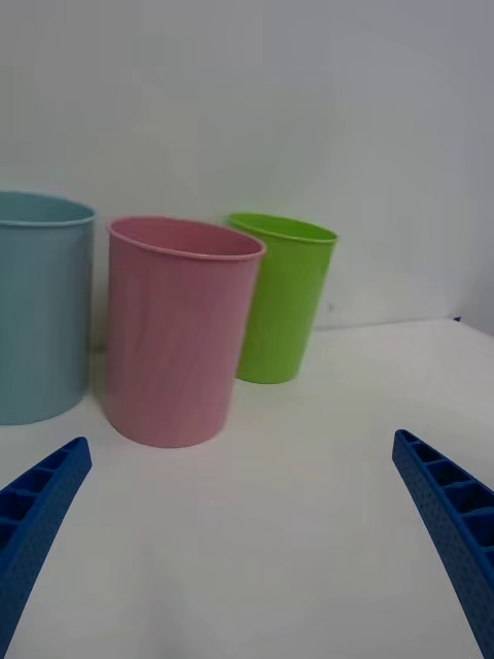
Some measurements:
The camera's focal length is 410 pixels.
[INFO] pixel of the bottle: no bottle in this image
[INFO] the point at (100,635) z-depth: 261 mm
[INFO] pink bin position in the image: (177,326)
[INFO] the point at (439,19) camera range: 652 mm
